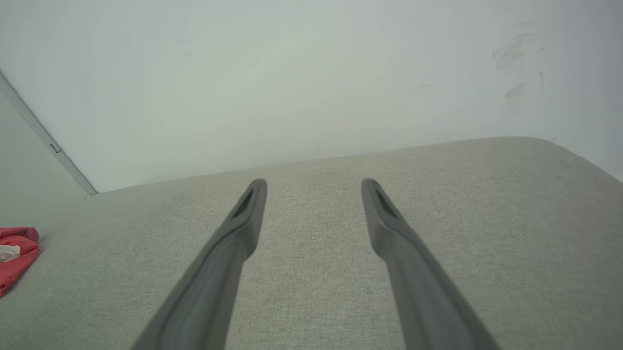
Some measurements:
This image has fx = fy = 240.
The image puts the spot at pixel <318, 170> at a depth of 44.5 cm.
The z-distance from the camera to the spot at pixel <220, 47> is 56.5 cm.
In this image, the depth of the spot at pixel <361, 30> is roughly 51.2 cm.
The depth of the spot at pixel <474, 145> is 42.0 cm.
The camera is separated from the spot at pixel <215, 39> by 55.6 cm.
